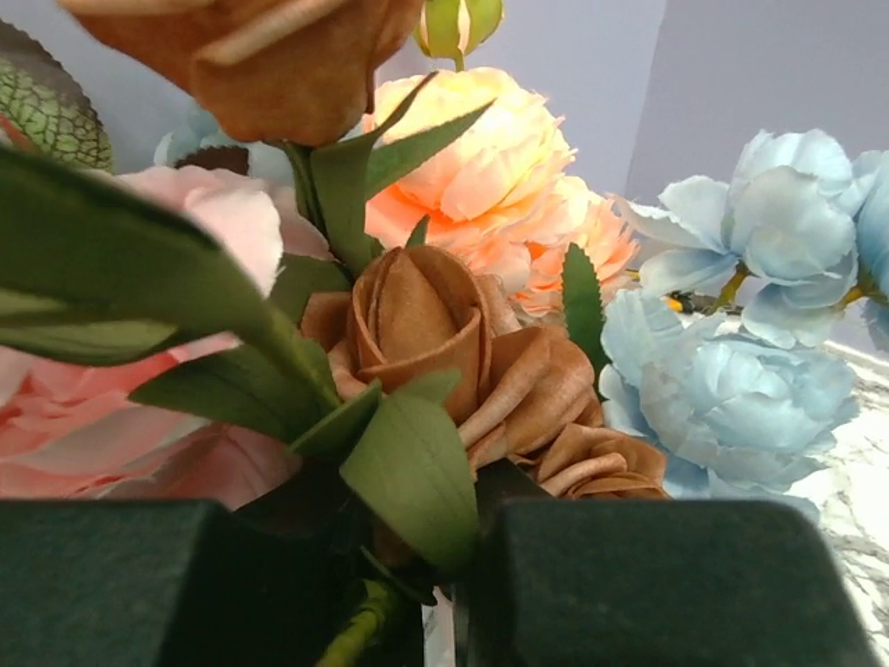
Q1. How far is the brown rose at (279, 68) laterally from where the fingertips are in inches? Return JSON. Count left as positive.
A1. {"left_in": 0.7}

Q2. Work out how far the brown rose at (279, 68) is from the camera's viewpoint. I need it in inches. Return JSON.
A2. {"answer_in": 3.1}

